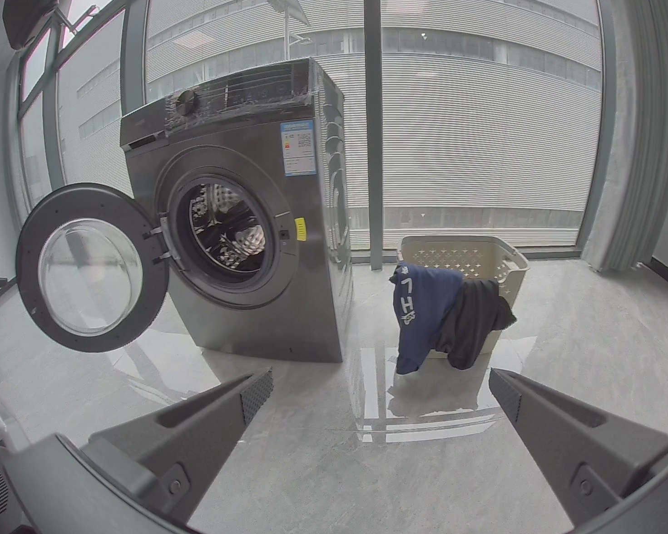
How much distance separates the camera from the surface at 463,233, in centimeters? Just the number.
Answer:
126.2
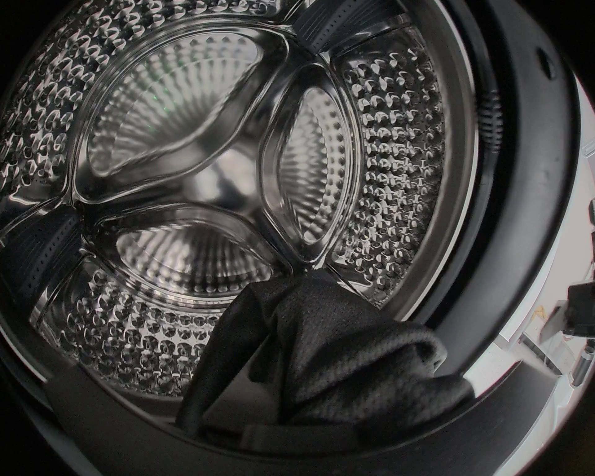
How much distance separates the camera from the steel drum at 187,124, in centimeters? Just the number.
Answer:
15.0
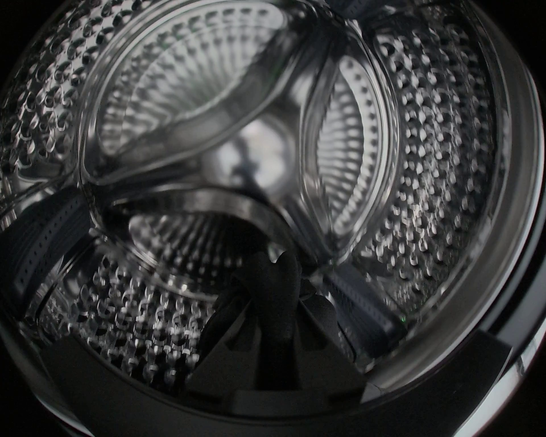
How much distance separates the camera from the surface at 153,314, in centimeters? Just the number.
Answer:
15.6
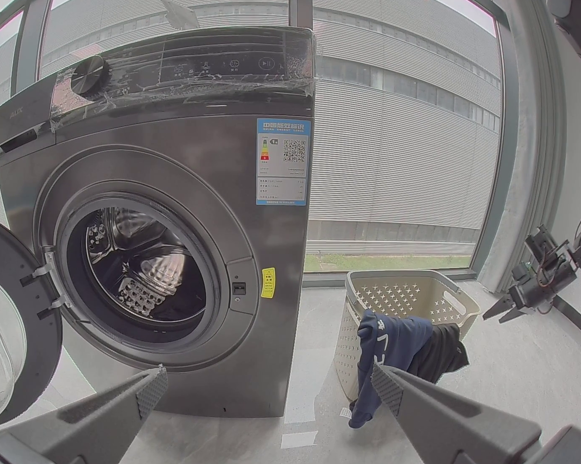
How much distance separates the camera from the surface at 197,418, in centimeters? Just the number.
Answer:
45.3
